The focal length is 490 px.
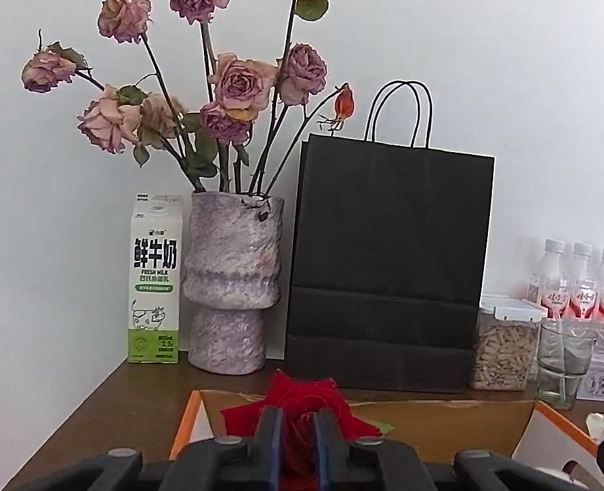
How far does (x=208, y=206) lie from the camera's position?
2.029ft

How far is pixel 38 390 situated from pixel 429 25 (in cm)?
90.5

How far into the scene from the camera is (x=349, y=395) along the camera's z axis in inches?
23.81

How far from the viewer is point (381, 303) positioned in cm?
63.3

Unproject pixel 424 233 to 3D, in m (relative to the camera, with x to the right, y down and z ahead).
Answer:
(0.160, -0.018, 0.630)

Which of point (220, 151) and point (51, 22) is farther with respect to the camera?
point (51, 22)

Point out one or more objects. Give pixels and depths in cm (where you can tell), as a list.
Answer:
- milk carton (154, 279): 64.3 cm
- glass (566, 364)
- black paper bag (389, 266): 63.2 cm
- cardboard box (461, 423): 42.1 cm

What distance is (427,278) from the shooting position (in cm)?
63.0

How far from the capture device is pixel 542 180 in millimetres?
731

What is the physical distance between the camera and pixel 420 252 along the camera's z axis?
0.630 meters

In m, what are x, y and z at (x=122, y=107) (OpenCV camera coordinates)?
(-0.199, -0.158, 0.512)

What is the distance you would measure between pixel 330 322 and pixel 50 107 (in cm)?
57.0

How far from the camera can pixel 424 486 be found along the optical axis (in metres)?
0.077

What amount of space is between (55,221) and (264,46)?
0.434m

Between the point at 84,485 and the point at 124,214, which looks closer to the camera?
the point at 84,485

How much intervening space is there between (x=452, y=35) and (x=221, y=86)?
0.416 metres

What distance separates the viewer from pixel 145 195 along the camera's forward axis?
0.667 metres
